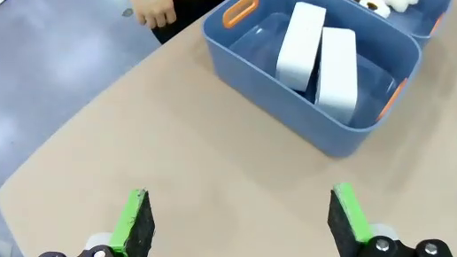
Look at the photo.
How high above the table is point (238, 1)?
79 millimeters
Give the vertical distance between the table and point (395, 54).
53 millimeters
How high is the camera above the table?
402 millimeters
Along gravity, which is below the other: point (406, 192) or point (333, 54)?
point (406, 192)
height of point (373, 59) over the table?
20 millimeters
